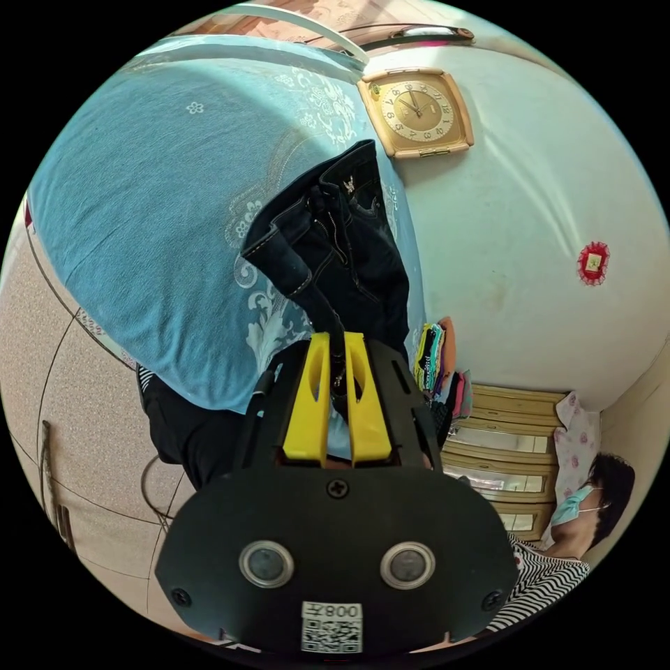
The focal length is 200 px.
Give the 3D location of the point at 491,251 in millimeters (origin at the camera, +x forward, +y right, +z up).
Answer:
(816, 852, 490)

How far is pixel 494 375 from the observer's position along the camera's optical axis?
64.17 inches

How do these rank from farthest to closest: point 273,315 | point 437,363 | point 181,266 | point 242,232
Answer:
point 437,363 > point 273,315 > point 242,232 > point 181,266

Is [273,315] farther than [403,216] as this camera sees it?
No

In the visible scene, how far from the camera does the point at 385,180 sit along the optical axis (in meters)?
0.577

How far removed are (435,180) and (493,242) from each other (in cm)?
45.1

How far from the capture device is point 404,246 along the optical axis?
79.9 centimetres

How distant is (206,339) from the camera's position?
0.624 ft

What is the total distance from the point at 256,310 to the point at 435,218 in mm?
1050

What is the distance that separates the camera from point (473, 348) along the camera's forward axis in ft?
4.838

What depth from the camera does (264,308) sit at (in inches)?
9.98

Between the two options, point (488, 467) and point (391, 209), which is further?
point (488, 467)

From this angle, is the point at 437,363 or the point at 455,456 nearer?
the point at 437,363

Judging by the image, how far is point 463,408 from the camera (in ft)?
4.831

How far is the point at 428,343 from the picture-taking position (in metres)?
1.317

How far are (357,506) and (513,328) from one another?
5.572ft

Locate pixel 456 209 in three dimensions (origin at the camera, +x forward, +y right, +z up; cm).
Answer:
(74.7, 59.7, 65.6)

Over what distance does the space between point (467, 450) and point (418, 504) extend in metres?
2.299

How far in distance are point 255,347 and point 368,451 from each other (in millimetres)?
226

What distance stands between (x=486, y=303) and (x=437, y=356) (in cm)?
51.0

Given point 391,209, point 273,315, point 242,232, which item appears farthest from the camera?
point 391,209

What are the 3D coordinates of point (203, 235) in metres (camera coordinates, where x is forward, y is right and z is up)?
(0.164, -0.143, 0.112)

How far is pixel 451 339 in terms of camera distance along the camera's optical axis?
129.5 centimetres
